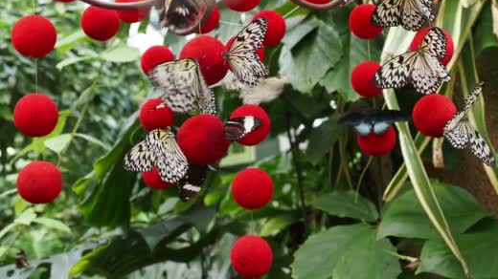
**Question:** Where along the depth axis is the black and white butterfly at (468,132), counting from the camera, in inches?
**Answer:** 59.9

